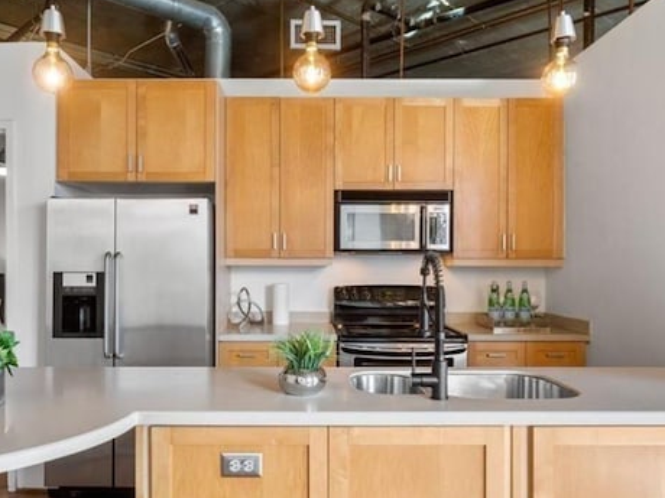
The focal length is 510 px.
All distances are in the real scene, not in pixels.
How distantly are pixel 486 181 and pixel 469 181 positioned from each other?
12 centimetres

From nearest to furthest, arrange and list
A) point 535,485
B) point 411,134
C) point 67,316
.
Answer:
point 535,485 → point 67,316 → point 411,134

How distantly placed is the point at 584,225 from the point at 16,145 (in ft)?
11.5

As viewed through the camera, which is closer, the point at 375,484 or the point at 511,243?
the point at 375,484

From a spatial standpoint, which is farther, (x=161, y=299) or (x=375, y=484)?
(x=161, y=299)

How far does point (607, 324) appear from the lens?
292 centimetres

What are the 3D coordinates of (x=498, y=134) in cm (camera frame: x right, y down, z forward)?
(111, -76, 348)

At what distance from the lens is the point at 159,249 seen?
289cm

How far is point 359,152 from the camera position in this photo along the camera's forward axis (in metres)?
3.43

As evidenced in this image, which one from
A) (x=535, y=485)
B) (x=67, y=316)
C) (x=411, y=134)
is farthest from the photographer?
(x=411, y=134)

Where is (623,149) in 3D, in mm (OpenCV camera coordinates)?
(1551, -530, 2793)

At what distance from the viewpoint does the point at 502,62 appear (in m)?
4.89

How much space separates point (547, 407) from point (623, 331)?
1618 mm

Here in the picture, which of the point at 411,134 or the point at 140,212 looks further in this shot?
the point at 411,134

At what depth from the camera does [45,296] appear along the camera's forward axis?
2.90 meters

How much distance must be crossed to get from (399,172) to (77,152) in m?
2.06

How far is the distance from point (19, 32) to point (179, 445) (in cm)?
410

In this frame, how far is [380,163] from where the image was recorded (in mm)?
3437

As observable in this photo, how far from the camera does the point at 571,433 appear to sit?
1.42 m

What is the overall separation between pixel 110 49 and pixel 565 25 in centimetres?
402

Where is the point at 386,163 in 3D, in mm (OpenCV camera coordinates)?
(360, -572, 3439)

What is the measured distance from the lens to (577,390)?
5.44 feet

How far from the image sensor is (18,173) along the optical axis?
296 centimetres
